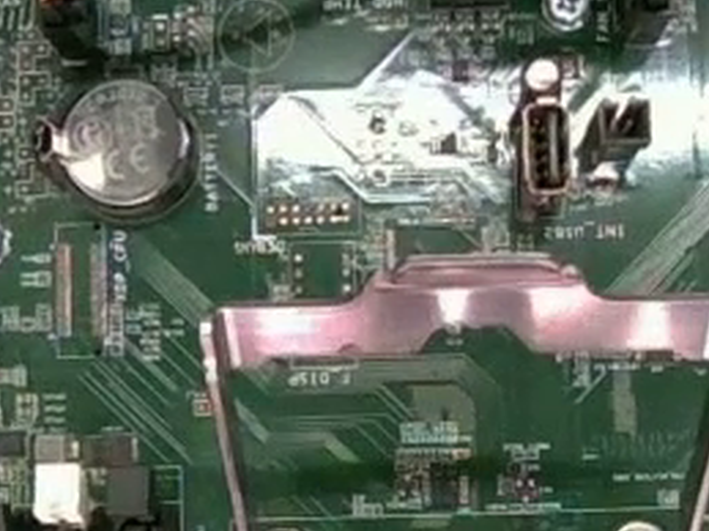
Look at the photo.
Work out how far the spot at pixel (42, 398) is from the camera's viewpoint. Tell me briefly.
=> Maybe 17.3 cm.
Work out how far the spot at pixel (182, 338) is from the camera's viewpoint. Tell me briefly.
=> Maybe 17.4 cm.
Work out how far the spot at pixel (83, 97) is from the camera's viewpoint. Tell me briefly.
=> Maybe 17.7 cm.
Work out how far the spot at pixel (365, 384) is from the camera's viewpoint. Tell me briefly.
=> Maybe 17.1 cm.
